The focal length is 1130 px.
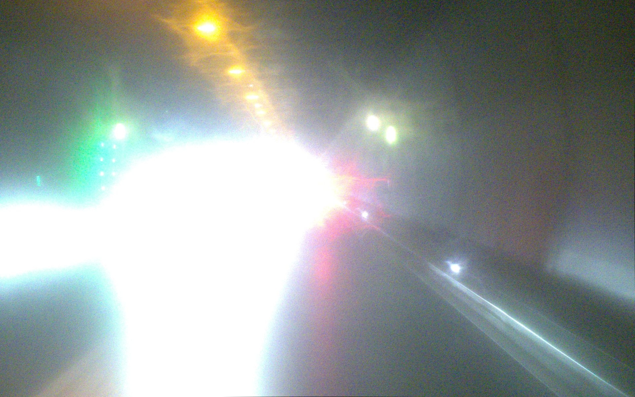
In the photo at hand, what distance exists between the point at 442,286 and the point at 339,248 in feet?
34.3

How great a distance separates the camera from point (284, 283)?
26.0 meters

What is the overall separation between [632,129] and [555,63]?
11.9 feet

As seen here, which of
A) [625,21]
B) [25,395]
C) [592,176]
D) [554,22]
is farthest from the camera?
[554,22]

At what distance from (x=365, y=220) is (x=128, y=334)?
15.6 m

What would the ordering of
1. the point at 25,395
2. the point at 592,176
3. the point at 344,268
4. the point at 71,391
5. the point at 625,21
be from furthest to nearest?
the point at 344,268 > the point at 592,176 > the point at 625,21 > the point at 71,391 > the point at 25,395

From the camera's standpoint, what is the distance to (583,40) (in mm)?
14469

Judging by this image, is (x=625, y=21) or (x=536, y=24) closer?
(x=625, y=21)

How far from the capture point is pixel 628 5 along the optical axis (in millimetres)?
12463

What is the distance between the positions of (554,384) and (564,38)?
8.06m

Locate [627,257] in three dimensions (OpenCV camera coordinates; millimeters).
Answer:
(3359, 673, 12180)

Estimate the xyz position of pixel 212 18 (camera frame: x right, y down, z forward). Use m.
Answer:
(-2.30, -3.89, 25.27)

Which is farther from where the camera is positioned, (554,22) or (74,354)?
(554,22)

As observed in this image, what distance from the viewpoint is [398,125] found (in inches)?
1599

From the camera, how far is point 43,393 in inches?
303

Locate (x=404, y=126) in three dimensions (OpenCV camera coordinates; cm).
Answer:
(320, -241, 4046)

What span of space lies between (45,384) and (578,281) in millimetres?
7802

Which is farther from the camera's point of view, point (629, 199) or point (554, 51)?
point (554, 51)

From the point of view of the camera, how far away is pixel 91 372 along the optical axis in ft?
28.5

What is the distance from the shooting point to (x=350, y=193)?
26.0 metres

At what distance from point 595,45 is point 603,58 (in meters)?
0.29

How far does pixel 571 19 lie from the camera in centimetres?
1429

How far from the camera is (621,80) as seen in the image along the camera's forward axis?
12884 millimetres
